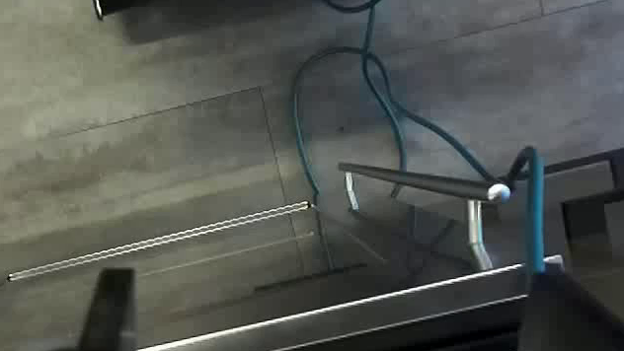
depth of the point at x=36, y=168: 4.1 feet.
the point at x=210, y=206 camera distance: 4.2 feet.
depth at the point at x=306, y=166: 4.3 feet.
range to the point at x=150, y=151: 4.2 feet.
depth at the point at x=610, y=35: 4.4 feet.
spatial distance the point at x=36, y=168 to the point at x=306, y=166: 1.6 feet.
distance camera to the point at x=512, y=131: 4.3 feet.
